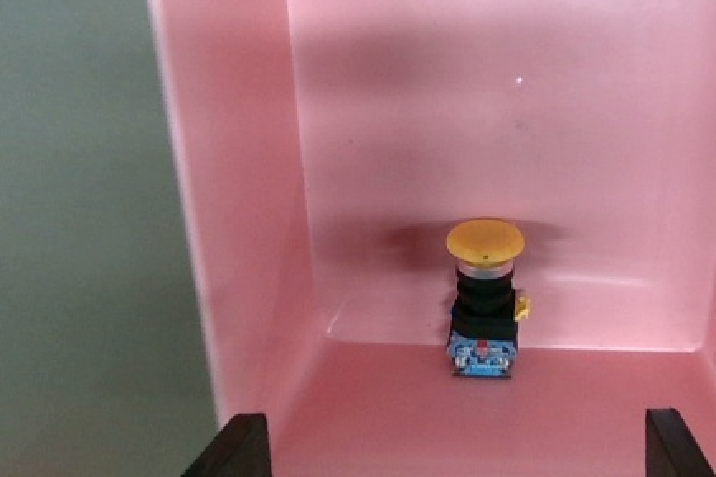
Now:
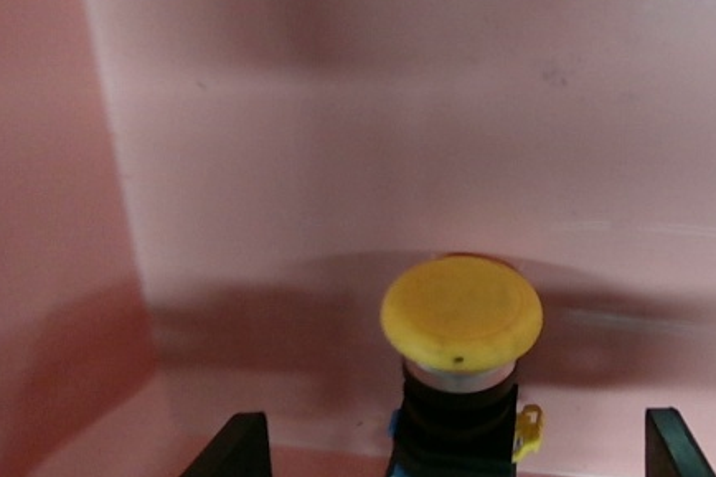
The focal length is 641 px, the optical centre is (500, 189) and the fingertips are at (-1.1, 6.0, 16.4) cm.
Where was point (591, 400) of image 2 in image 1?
[554, 296]
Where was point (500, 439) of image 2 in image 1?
[508, 308]
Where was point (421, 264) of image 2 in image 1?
[461, 224]
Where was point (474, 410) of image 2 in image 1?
[494, 291]
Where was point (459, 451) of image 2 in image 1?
[487, 314]
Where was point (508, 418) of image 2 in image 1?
[511, 296]
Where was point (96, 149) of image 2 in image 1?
[292, 157]
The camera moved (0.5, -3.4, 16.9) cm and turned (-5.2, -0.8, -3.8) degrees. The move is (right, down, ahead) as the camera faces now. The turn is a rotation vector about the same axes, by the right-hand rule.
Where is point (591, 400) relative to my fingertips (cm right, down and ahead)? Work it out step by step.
In image 1: (554, 296)
Lens distortion: small
Without the rotation = (554, 296) rotated by (5.2, 0.8, 3.8) degrees = (557, 241)
Parallax in y = 241 - 400 = -159 px
Pixels from centre = 241 - 189 = 52 px
Depth = (focal length × move down - pixels from centre × move ahead) / parallax = (641 × (-3.4) - 52 × 16.9) / (-159) = (-2179.4 - 878.8) / (-159) = -3058.2 / (-159) = 19.2 cm
Right of the camera = (x - centre x) × depth / focal length = (591 - 500) × 19.2 / 641 = 2.7 cm
Down from the camera = (y - centre y) × depth / focal length = (400 - 189) × 19.2 / 641 = 6.3 cm
Offset = (right, down, depth) - fingertips = (2.7, 6.3, 19.2) - (-1.1, 6.0, 16.4) = (3.8, 0.3, 2.8) cm
Between the fingers? no
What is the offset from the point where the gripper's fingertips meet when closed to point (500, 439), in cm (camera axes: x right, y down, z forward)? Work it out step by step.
In image 1: (508, 308)
Lens distortion: small
Without the rotation = (508, 308) rotated by (5.2, 0.8, 3.8) degrees = (511, 249)
Parallax in y = 249 - 439 = -190 px
Pixels from centre = 249 - 189 = 60 px
Depth = (focal length × move down - pixels from centre × move ahead) / parallax = (641 × (-3.4) - 60 × 16.9) / (-190) = (-2179.4 - 1014) / (-190) = -3193.4 / (-190) = 16.8 cm
Right of the camera = (x - centre x) × depth / focal length = (500 - 500) × 16.8 / 641 = 0.0 cm
Down from the camera = (y - centre y) × depth / focal length = (439 - 189) × 16.8 / 641 = 6.6 cm
Offset = (right, down, depth) - fingertips = (0.0, 6.6, 16.8) - (-1.1, 6.0, 16.4) = (1.1, 0.6, 0.4) cm
Between the fingers? yes
